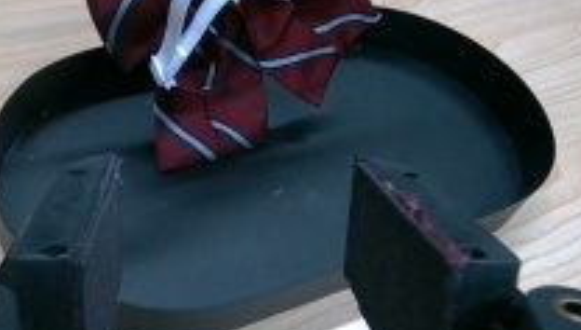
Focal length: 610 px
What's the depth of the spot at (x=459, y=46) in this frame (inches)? 15.4 inches
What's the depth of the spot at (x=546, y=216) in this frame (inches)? 13.8 inches
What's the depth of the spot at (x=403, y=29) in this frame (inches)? 15.5 inches
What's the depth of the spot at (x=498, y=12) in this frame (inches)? 19.2 inches
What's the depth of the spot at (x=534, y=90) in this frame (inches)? 16.9 inches
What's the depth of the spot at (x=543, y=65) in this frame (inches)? 17.8 inches
